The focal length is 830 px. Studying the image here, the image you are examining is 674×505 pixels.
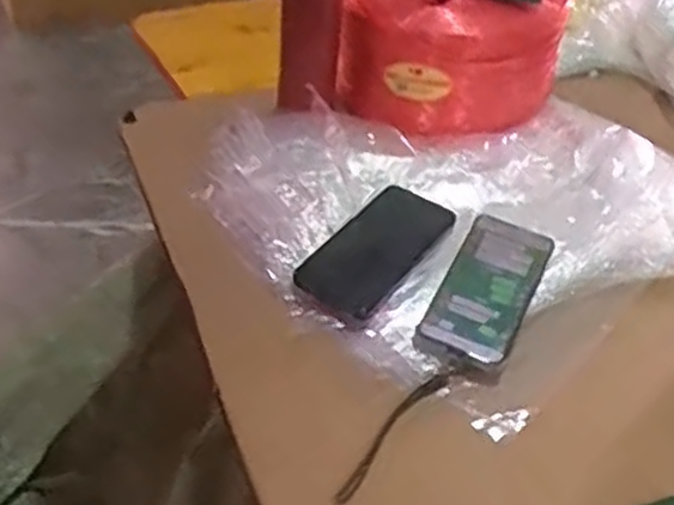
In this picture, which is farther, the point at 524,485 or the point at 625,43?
the point at 625,43

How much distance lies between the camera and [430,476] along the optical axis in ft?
1.978

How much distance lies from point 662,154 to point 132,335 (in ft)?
1.806

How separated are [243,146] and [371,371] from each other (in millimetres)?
258

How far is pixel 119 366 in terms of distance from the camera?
0.819m

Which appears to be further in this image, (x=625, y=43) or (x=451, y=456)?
(x=625, y=43)

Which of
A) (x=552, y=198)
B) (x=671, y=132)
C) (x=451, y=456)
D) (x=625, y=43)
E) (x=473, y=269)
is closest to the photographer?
(x=451, y=456)

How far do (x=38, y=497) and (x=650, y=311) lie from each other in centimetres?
57.8

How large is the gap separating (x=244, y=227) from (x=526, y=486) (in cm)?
31.5

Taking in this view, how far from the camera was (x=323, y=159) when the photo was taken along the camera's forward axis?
77.7 centimetres

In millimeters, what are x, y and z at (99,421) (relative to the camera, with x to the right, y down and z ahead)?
(-246, 176, 877)

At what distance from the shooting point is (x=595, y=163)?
0.824 metres

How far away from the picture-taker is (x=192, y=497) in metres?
0.701

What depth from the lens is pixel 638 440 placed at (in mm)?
643

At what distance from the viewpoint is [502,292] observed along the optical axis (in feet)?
2.294

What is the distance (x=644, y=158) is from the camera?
82.1 cm

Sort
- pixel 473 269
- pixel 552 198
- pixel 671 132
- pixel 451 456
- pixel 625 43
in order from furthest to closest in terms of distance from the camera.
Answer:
pixel 625 43 → pixel 671 132 → pixel 552 198 → pixel 473 269 → pixel 451 456

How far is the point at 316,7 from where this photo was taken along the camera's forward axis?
824 mm

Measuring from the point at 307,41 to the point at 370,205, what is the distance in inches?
7.87

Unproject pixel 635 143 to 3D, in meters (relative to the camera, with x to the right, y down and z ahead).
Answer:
(0.308, -0.113, 0.847)

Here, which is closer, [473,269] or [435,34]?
[473,269]

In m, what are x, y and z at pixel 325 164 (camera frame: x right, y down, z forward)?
(-0.011, -0.082, 0.776)

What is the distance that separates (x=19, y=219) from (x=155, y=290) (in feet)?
3.905
